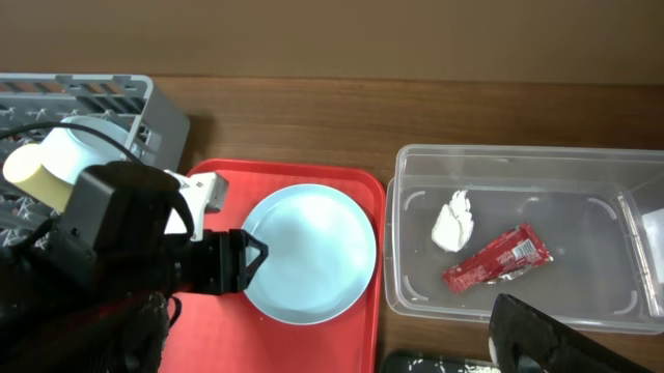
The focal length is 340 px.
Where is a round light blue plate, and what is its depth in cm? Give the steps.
Position in the image: (312, 226)
Edges: (307, 184), (313, 324)
Size in pixels = √((313 − 307)² + (324 − 184)²) = 140 px
Physical size ≈ 18.4 cm
Depth = focal length × physical size ÷ size in pixels = 340 × 18.4 ÷ 140 = 44.7 cm
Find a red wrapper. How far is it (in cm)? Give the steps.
Position in the image: (517, 250)
Edges: (447, 282), (540, 240)
Size in pixels = √((540 − 447)² + (282 − 240)²) = 102 px
Physical size ≈ 13.1 cm
Depth = focal length × physical size ÷ size in pixels = 340 × 13.1 ÷ 102 = 43.7 cm
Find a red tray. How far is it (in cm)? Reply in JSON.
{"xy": [226, 340], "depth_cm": 42.2}
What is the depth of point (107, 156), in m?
0.423
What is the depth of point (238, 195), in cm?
50.1
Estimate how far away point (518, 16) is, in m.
0.428
